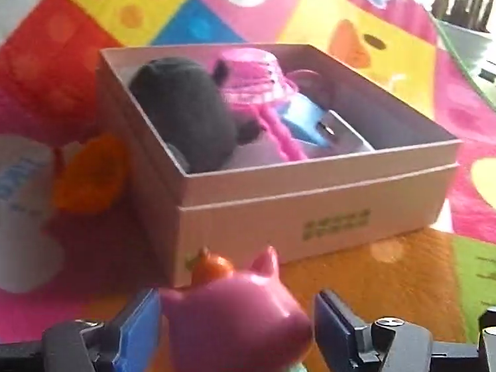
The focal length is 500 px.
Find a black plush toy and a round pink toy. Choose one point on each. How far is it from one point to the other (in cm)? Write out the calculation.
Black plush toy: pixel (183, 102), depth ≈ 30.4 cm
Round pink toy: pixel (241, 336), depth ≈ 12.2 cm
Difference across the image ≈ 9.4 cm
Depth difference = 30.4 − 12.2 = 18.2 cm
Straight-line distance = √(difference across the image² + depth difference²) = √(9.4² + 18.2²) = 20.5 cm
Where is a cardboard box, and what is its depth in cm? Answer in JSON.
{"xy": [311, 207], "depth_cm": 26.8}
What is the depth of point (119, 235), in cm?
29.4
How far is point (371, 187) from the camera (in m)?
0.281
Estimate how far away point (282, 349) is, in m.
0.122
